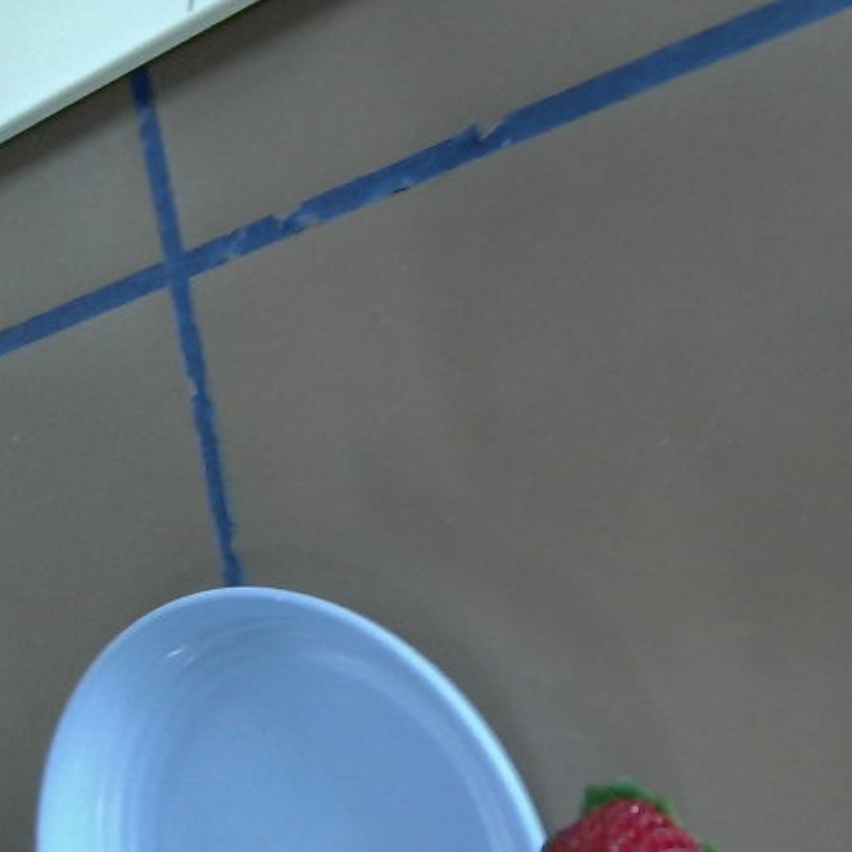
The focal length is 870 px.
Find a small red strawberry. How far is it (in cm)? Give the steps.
Location: (628, 847)
Endpoints: (552, 837), (692, 837)
Apparent size = 692 - 552 = 140 px
Physical size ≈ 2.4 cm
Distance = focal length × physical size / apparent size = 870 × 2.4 / 140 = 14.9 cm
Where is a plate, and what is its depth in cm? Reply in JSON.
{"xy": [257, 743], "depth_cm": 30.0}
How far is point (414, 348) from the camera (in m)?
0.281
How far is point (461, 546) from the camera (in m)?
0.273
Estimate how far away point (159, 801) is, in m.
0.315
